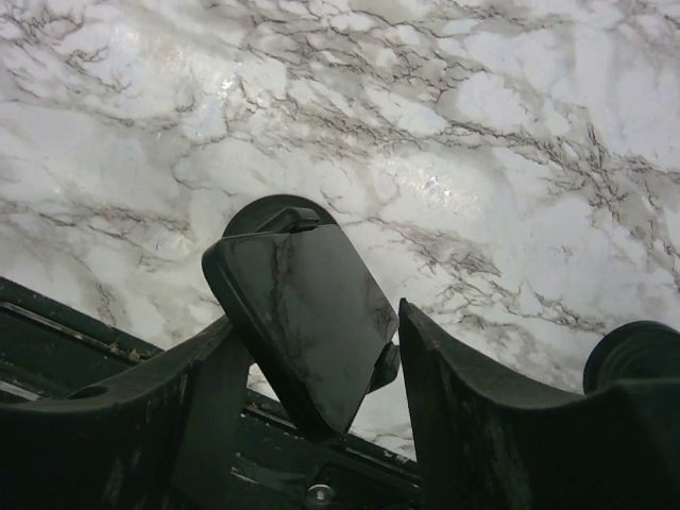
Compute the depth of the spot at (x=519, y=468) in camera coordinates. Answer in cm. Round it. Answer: 5 cm
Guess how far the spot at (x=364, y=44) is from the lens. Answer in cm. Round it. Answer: 34 cm
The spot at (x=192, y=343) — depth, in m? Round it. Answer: 0.11 m
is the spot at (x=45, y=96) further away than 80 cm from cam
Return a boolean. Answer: False
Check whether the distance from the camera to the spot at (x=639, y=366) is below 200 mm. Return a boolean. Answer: False
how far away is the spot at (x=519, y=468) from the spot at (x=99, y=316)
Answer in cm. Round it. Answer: 40 cm
